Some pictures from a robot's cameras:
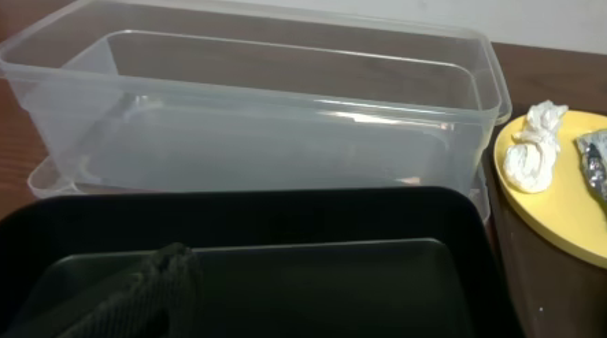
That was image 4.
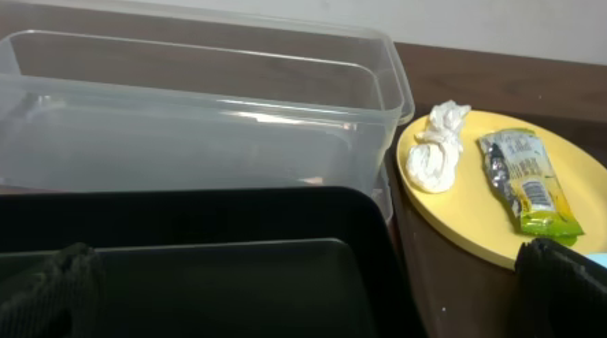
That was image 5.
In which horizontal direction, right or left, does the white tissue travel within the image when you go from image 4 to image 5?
left
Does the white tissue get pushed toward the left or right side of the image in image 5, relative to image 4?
left
